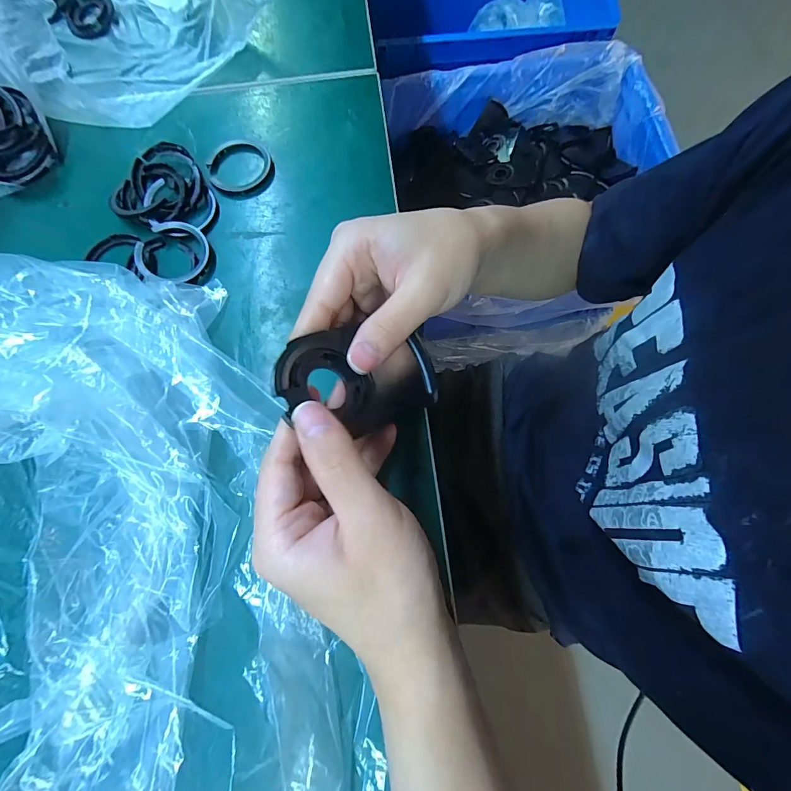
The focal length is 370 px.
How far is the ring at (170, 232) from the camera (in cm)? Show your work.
Edge pixels: (132, 252), (210, 252)
True size ≈ 5.6 cm
Apparent size = 210 - 132 = 78 px
Depth = focal length × true size / apparent size = 370 × 5.6 / 78 = 26.6 cm
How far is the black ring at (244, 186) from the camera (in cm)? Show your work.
Edge pixels: (205, 169), (274, 169)
True size ≈ 5.4 cm
Apparent size = 274 - 205 = 69 px
Depth = focal length × true size / apparent size = 370 × 5.4 / 69 = 29.0 cm
